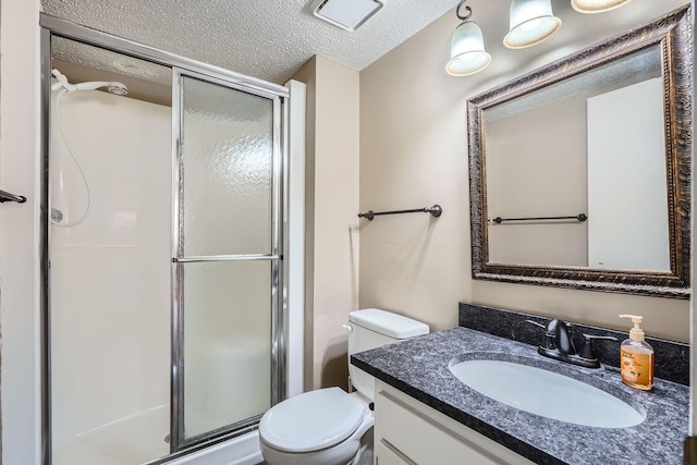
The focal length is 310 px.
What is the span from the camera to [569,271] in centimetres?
101

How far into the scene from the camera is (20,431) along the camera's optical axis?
43.7 inches

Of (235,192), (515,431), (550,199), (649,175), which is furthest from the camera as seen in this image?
(235,192)

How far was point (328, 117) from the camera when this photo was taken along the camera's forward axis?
187 cm

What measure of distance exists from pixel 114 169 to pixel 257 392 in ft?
5.58

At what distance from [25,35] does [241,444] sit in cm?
202

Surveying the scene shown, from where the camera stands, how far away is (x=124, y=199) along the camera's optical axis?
2039 mm

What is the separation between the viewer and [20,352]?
1105 millimetres

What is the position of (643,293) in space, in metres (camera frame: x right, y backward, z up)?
(0.83, -0.86, -0.17)

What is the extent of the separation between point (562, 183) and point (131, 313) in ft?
8.23

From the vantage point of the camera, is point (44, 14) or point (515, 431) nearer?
point (515, 431)

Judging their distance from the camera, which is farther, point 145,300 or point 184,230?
point 145,300

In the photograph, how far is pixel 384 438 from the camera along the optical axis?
0.88 meters

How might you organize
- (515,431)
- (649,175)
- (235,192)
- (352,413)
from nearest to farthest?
(515,431) → (649,175) → (352,413) → (235,192)

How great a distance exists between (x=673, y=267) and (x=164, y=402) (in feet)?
9.06

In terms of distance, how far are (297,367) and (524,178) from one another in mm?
1569

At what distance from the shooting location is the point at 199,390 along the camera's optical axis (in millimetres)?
1613

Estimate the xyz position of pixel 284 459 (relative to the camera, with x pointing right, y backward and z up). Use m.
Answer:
(-0.24, -1.13, -0.84)

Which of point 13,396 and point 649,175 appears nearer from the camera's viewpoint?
point 649,175

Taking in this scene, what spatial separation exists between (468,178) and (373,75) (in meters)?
1.00

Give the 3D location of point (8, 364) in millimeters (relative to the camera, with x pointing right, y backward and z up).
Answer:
(-1216, -1091, -471)

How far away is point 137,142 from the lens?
2.09m

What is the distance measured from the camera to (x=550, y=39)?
108cm
